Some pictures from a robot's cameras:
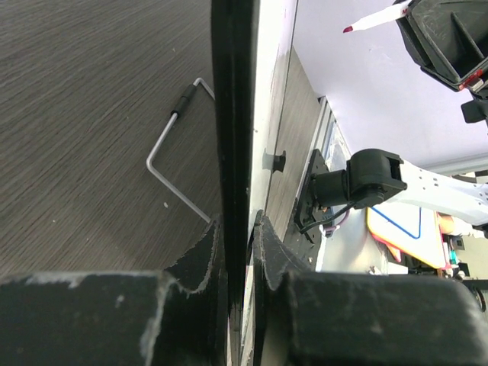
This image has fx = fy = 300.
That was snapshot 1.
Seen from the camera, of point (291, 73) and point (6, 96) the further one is point (291, 73).
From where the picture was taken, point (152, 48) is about 11.6 inches away.
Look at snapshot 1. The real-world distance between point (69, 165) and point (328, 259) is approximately 19.0 inches.
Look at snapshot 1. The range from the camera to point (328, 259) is 22.3 inches.
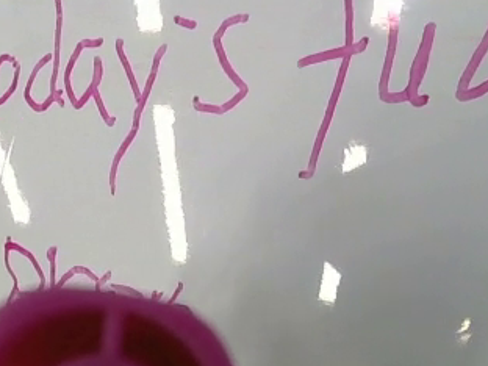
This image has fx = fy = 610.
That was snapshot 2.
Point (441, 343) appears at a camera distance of 6.7 inches.
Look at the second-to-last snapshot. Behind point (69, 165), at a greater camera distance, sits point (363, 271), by 21.0 inches.
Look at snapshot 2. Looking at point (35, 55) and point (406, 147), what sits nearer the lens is point (406, 147).
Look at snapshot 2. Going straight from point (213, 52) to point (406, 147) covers 2.4 inches.
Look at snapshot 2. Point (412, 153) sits 6.6 inches from the camera.
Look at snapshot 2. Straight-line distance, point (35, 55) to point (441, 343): 6.4 inches.
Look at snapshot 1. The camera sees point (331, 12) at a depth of 24.3 inches.
